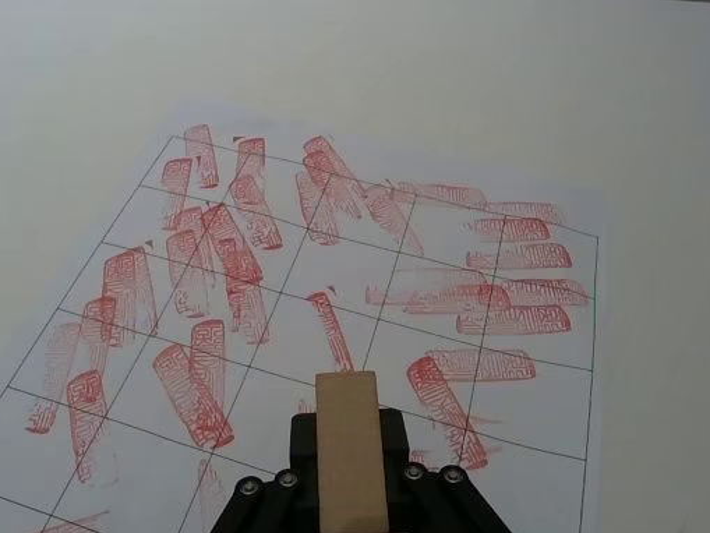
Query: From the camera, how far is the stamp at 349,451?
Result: 15.0 centimetres.
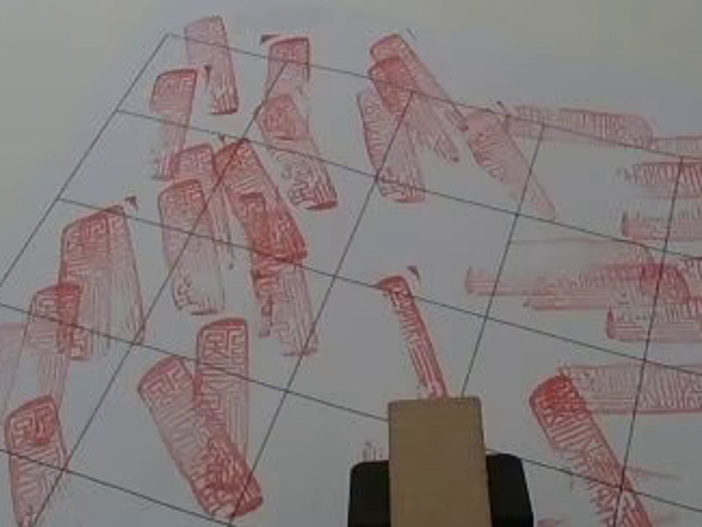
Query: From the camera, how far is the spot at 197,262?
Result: 21.4 centimetres.
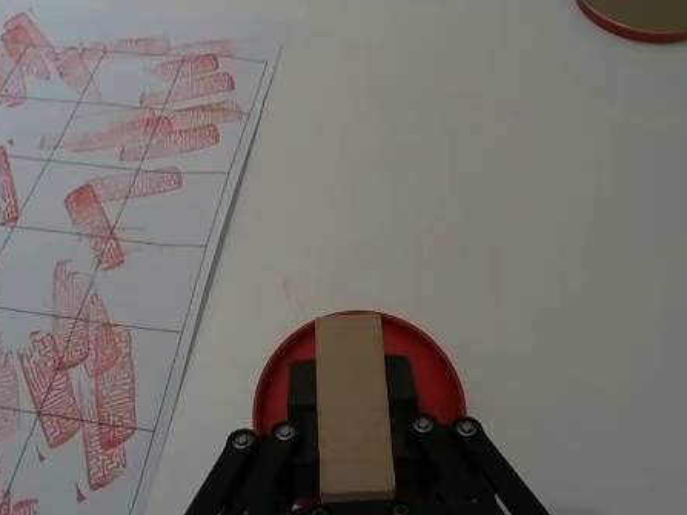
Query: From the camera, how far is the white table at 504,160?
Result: 24.2 centimetres.
